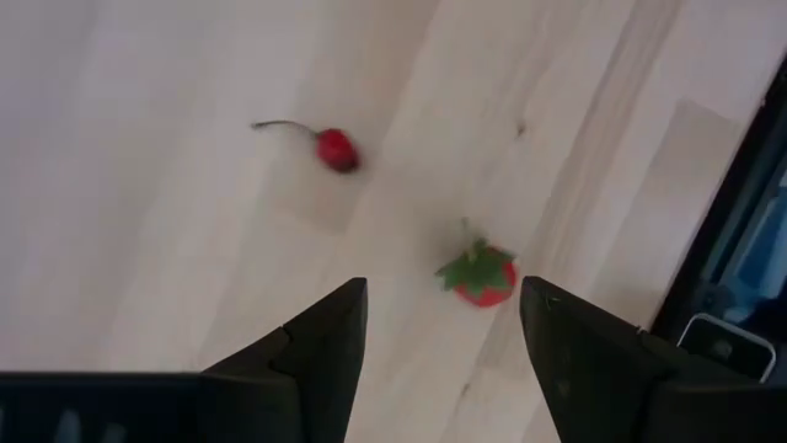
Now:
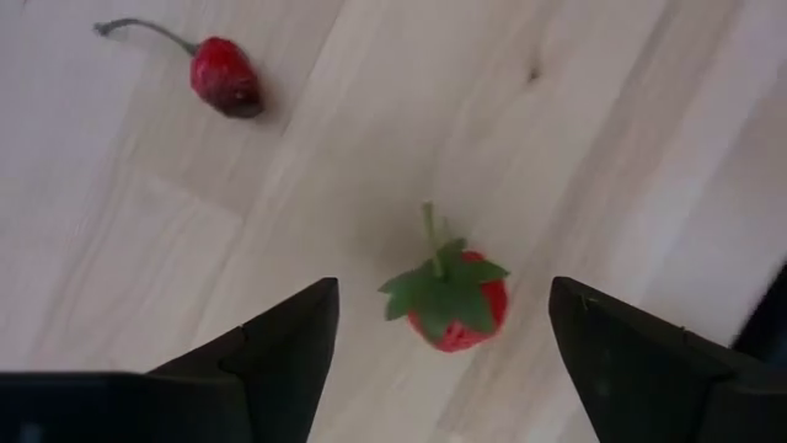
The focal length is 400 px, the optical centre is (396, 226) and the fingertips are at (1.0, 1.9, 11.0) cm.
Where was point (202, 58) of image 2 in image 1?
[324, 141]
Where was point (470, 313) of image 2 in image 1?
[493, 284]
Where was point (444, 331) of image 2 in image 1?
[478, 297]
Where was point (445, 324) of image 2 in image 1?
[479, 292]
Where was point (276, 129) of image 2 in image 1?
[365, 178]
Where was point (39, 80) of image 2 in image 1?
[216, 160]
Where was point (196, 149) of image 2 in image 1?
[315, 194]
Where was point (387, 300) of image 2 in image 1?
[440, 279]
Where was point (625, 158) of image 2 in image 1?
[581, 182]
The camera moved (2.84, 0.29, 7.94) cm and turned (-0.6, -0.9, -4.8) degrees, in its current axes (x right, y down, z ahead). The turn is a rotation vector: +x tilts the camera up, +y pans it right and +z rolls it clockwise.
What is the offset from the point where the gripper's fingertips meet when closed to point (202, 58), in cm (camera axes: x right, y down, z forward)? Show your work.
Same point in image 1: (324, 141)
Lens distortion: small
Corrected for the turn = (324, 141) rotated by (0.6, 0.9, 4.8) degrees = (338, 131)
Disparity in x = 338 − 202 = 136 px
Pixels from centre = 338 − 396 = -58 px
Depth = (focal length × move right − pixels from centre × move ahead) / disparity = (400 × 2.84 − (-58) × 7.94) / 136 = (1136 − (-460.52)) / 136 = 1596.52 / 136 = 11.7 cm
Right of the camera = (x − centre x) × depth / focal length = (202 − 396) × 11.7 / 400 = -5.7 cm
Down from the camera = (y − centre y) × depth / focal length = (58 − 226) × 11.7 / 400 = -4.9 cm
Offset = (right, down, depth) − fingertips = (-5.7, -4.9, 11.7) − (1.0, 1.9, 11.0) = (-6.7, -6.8, 0.7) cm
Would closing now pinch that exact spot? no
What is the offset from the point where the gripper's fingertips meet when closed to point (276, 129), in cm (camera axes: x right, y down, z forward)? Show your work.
Same point in image 1: (365, 178)
Lens distortion: small
Corrected for the turn = (365, 178) rotated by (0.6, 0.9, 4.8) degrees = (376, 172)
Disparity in x = 376 − 276 = 100 px
Pixels from centre = 376 − 396 = -20 px
Depth = (focal length × move right − pixels from centre × move ahead) / disparity = (400 × 2.84 − (-20) × 7.94) / 100 = (1136 − (-158.8)) / 100 = 1294.8 / 100 = 12.9 cm
Right of the camera = (x − centre x) × depth / focal length = (276 − 396) × 12.9 / 400 = -3.9 cm
Down from the camera = (y − centre y) × depth / focal length = (129 − 226) × 12.9 / 400 = -3.1 cm
Offset = (right, down, depth) − fingertips = (-3.9, -3.1, 12.9) − (1.0, 1.9, 11.0) = (-4.9, -5.0, 1.9) cm
Would closing now pinch that exact spot? no
